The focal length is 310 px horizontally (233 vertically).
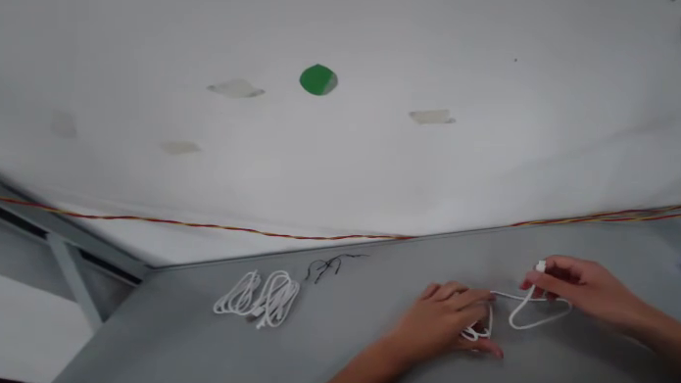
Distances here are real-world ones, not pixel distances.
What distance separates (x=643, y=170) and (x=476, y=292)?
34.4 cm

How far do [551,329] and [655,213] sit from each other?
31.7 centimetres

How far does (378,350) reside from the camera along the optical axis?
1.049ft

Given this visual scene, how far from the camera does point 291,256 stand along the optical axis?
0.600m

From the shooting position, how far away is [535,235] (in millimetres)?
456

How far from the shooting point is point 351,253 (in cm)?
55.7

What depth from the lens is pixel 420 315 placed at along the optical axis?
0.330m

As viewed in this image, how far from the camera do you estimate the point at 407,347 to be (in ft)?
1.022

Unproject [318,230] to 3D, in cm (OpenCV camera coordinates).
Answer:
(-3.3, 8.9, 54.8)

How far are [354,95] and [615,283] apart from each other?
1.358 ft

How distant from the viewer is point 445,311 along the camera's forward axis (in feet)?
1.060

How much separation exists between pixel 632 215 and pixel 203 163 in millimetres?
656

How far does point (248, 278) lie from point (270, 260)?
0.193ft

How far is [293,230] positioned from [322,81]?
0.303 m

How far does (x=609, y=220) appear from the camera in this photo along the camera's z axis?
1.380ft

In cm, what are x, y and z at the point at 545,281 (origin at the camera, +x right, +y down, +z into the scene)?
(22.2, 13.1, 28.9)

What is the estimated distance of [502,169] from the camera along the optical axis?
16.09 inches

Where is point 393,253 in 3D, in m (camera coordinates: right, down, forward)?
(0.089, 0.142, 0.527)
